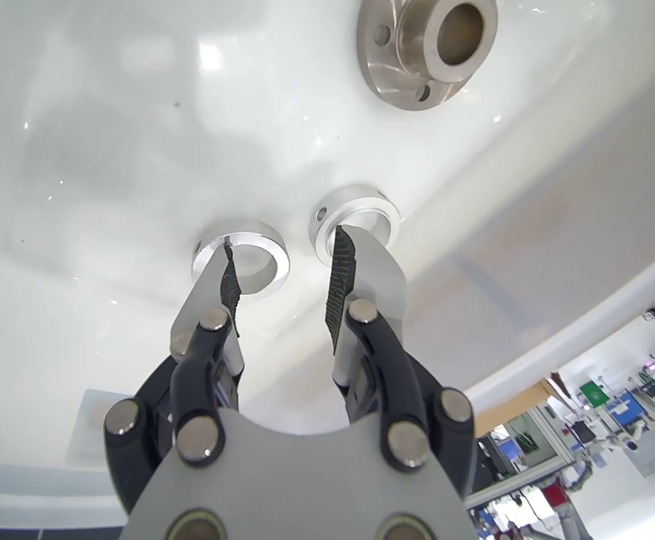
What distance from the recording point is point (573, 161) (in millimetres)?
174

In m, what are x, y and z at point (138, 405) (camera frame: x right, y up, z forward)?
(-0.047, -0.034, 0.067)

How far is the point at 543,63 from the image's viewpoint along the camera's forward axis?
0.409ft

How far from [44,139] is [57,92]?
1.9 centimetres

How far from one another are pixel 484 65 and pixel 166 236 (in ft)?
0.547

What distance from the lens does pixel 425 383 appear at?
77 millimetres

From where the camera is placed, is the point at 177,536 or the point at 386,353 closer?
the point at 177,536

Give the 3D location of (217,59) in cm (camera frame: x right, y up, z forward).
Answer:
(-3.8, 7.2, 8.6)

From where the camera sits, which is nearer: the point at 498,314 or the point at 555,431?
the point at 498,314

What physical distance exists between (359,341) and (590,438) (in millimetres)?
7470

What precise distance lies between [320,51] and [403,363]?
109 millimetres

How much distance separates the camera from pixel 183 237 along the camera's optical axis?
13.1 cm

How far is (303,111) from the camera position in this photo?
0.108 m

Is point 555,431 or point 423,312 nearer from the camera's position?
point 423,312

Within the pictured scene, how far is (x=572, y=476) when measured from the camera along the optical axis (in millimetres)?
3017

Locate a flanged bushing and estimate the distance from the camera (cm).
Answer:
(389, 55), 9.5 cm

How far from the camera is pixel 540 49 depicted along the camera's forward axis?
11.9 cm

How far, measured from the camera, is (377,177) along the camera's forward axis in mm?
142
